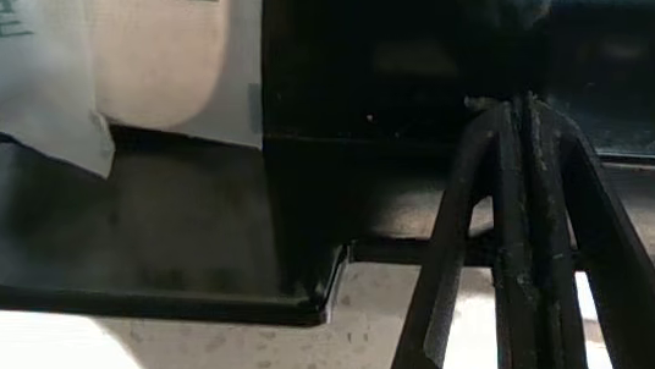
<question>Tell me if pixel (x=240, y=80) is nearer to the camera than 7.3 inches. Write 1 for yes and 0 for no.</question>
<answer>1</answer>
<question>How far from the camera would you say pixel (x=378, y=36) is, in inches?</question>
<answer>Approx. 5.7 inches.</answer>
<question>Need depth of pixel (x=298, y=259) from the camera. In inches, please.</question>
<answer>Approx. 5.1 inches.</answer>
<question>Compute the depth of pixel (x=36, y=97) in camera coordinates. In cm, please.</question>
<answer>Approx. 14.2 centimetres.</answer>
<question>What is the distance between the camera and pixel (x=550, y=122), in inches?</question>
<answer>Approx. 4.8 inches.</answer>
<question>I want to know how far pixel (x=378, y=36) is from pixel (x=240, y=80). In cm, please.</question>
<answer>Approx. 2.6 centimetres.</answer>
